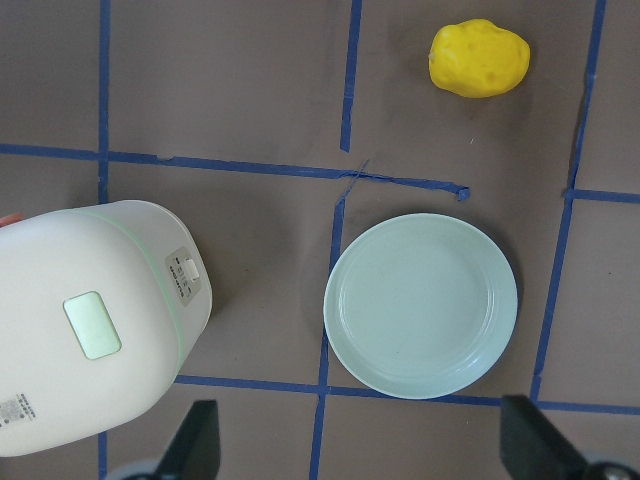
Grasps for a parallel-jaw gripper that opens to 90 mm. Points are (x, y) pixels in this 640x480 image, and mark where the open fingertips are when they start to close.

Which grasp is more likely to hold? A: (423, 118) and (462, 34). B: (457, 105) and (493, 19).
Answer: B

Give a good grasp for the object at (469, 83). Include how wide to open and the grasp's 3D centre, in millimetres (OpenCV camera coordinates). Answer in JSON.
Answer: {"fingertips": [[456, 105], [492, 17]], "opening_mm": 85, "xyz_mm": [140, -165, 436]}

